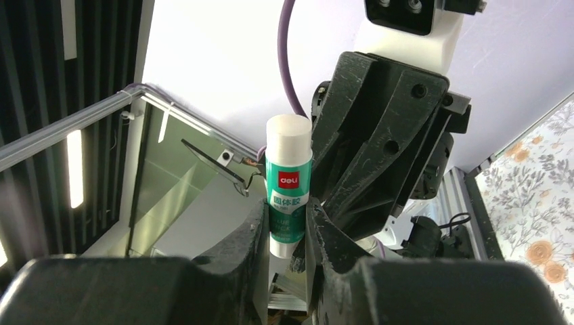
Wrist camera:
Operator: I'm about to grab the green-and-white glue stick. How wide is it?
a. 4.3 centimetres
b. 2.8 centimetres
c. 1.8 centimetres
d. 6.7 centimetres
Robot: c. 1.8 centimetres
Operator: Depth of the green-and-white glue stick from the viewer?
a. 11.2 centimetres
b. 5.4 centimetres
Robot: a. 11.2 centimetres
